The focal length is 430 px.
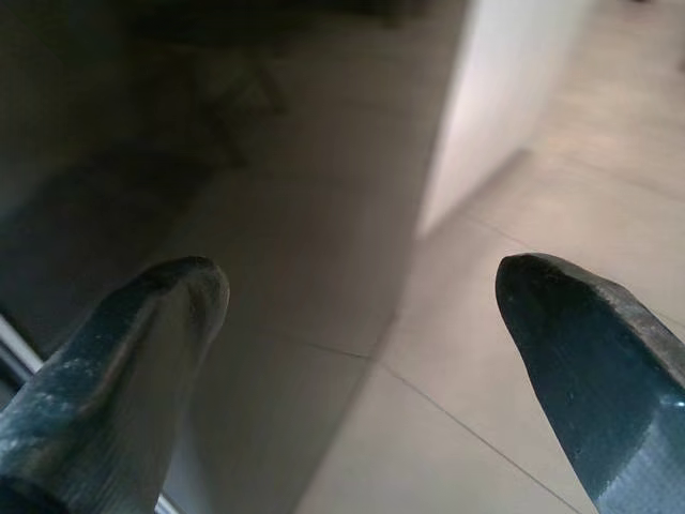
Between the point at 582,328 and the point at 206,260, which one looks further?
the point at 206,260

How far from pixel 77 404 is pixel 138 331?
0.014 metres

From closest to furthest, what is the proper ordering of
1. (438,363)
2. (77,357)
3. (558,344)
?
(77,357) < (558,344) < (438,363)

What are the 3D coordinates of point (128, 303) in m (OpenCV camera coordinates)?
(-0.033, 0.008, 0.068)

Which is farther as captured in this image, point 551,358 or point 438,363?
point 438,363

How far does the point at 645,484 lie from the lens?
64mm

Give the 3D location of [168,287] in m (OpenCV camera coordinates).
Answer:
(-0.029, 0.006, 0.074)

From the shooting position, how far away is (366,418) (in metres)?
0.841

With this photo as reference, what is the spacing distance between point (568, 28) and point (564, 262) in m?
1.026

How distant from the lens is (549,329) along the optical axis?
0.083 m

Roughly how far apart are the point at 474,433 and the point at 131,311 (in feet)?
2.846

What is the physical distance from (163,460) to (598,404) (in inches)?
2.78

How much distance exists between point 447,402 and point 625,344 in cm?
84.4

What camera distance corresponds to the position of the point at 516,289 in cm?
9.0

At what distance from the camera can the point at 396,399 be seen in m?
0.862

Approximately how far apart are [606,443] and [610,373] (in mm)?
11

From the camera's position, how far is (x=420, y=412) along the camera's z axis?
0.846 meters

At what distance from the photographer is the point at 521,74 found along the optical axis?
2.757 feet

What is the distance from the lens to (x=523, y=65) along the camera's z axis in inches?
32.78

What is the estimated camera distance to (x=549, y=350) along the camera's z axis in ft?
0.280

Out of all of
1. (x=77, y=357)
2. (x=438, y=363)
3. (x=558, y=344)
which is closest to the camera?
(x=77, y=357)

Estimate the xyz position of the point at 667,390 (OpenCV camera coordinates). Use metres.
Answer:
(0.044, 0.019, 0.058)
